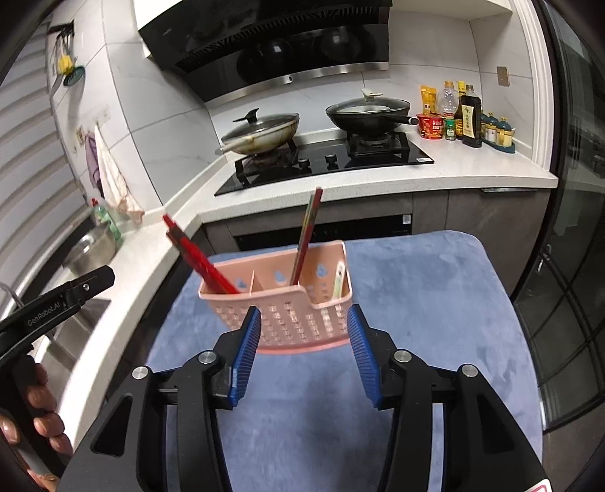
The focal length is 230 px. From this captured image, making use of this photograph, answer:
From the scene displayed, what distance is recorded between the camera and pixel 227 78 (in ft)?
2.575

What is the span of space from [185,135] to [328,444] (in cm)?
110.9

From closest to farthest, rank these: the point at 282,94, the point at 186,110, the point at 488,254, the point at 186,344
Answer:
the point at 186,344, the point at 488,254, the point at 186,110, the point at 282,94

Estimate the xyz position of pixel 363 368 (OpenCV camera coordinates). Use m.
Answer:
(0.023, 0.045, 0.083)

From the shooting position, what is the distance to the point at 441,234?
0.453 meters

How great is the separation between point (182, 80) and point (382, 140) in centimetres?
93.4

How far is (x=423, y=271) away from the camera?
15.44 inches

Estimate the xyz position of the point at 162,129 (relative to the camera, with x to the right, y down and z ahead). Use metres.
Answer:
(-0.544, -0.478, 0.682)

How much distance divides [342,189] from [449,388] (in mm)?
600

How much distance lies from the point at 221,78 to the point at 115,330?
103.4cm

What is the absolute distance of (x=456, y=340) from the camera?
279 mm

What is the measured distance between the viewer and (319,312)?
0.278 meters

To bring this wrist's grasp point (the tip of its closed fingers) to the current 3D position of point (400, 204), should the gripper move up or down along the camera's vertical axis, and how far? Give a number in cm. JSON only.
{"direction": "up", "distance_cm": 18.2}

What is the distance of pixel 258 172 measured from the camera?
33.17 inches

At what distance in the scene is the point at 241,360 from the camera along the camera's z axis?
0.251 feet

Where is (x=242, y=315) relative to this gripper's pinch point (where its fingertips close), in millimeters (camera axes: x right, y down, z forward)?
(-79, 40, 152)

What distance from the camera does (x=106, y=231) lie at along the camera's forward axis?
604 millimetres

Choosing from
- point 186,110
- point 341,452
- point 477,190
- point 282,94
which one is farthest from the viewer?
point 282,94

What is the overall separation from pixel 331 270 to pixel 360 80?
1.007m

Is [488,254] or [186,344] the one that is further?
[488,254]

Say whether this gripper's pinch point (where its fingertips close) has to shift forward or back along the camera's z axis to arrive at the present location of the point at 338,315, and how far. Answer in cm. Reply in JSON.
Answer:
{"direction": "forward", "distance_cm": 15.8}

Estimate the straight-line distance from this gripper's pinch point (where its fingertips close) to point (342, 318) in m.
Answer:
0.178

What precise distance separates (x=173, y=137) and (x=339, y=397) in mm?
1003

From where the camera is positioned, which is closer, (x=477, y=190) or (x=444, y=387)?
(x=444, y=387)

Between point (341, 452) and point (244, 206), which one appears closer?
point (341, 452)

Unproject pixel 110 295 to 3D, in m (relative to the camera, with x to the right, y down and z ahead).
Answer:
(-0.533, 0.111, 0.474)

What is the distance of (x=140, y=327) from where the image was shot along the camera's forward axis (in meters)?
0.441
